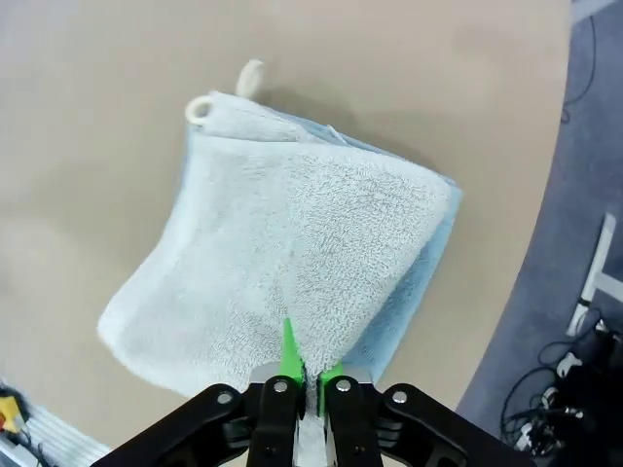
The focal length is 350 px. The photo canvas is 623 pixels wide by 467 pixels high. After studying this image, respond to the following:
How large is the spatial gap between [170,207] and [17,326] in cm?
26.3

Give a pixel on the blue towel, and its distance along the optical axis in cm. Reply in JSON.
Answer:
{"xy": [443, 243], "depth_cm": 21.1}

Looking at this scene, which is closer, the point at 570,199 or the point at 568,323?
the point at 570,199

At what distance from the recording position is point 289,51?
8.65 inches

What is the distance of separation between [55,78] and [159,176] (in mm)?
158

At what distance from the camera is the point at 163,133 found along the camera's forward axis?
237 mm

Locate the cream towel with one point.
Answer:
(291,283)

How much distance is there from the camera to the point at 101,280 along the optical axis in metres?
0.26

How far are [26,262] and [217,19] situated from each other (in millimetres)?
290

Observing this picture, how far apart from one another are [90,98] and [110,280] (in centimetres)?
15.6

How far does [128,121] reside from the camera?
9.36 inches

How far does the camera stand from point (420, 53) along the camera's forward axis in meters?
0.21

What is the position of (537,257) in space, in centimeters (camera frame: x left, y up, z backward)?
(-79.8, -5.6, -107.5)

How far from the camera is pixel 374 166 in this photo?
0.16 metres

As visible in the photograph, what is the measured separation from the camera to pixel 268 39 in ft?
0.72

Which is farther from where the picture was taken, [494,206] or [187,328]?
[494,206]

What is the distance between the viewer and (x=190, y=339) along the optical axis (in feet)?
0.61

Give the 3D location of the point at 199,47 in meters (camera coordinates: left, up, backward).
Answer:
(0.084, 0.144, -0.224)
